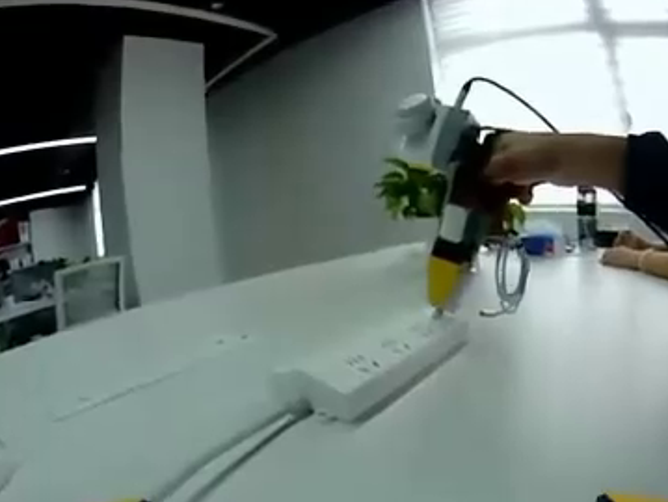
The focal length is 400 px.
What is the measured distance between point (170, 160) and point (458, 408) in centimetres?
314.0

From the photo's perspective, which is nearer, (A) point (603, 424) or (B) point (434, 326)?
(A) point (603, 424)

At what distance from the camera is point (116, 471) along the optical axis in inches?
8.13

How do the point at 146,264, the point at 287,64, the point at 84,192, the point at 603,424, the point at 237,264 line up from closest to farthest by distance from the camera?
the point at 603,424 < the point at 146,264 < the point at 287,64 < the point at 237,264 < the point at 84,192

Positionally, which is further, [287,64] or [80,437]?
[287,64]

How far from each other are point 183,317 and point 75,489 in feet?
1.769

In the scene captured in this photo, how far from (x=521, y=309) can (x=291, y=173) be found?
2880mm

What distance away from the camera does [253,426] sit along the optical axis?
253mm

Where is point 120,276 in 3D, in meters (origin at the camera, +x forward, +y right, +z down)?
(1.974, -1.199, 0.094)

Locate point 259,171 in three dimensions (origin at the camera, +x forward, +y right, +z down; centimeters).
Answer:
(344.3, -66.4, -71.8)

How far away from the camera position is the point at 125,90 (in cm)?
260.7

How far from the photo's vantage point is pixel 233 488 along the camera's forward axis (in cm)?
18.8

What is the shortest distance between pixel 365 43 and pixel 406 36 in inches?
13.17

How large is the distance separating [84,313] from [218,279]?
4.874ft

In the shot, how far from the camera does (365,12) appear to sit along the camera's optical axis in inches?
104.95

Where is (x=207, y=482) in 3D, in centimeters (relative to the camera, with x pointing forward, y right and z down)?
(19.3, -7.8, 13.2)

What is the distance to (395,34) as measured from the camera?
2.550m

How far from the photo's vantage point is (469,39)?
2307mm

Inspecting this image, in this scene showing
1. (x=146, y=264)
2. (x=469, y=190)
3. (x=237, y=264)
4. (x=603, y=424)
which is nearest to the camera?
(x=603, y=424)

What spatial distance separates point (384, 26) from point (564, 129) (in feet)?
4.860

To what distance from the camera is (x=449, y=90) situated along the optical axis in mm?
2468

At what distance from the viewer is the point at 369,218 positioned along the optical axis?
110.55 inches

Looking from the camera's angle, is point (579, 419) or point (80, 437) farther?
point (80, 437)
